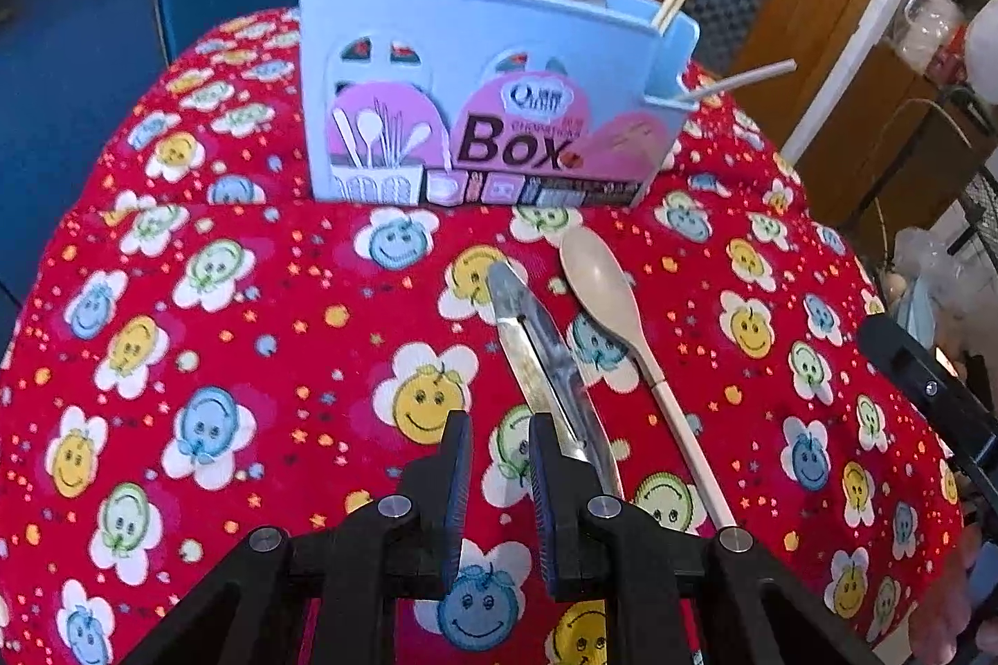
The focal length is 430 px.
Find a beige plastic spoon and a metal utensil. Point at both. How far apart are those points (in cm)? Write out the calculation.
Beige plastic spoon: pixel (592, 272), depth ≈ 18.3 cm
Metal utensil: pixel (542, 363), depth ≈ 16.0 cm
Difference across the image ≈ 4.4 cm
Depth difference = 18.3 − 16.0 = 2.3 cm
Distance = √(difference across the image² + depth difference²) = √(4.4² + 2.3²) = 5.0 cm
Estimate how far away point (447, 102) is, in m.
0.156
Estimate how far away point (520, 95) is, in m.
0.158
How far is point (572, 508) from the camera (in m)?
0.079
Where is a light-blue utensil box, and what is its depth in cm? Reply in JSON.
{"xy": [453, 82], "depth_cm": 14.9}
